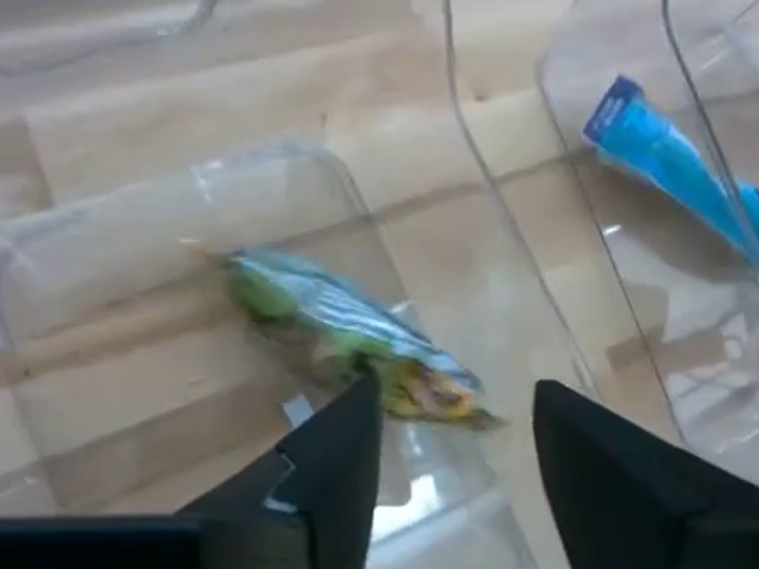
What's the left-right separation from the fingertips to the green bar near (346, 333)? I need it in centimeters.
3.4 centimeters left or so.
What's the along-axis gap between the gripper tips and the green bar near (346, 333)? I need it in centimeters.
9.3 centimeters or so.
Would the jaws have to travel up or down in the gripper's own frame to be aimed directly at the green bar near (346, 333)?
Go down.
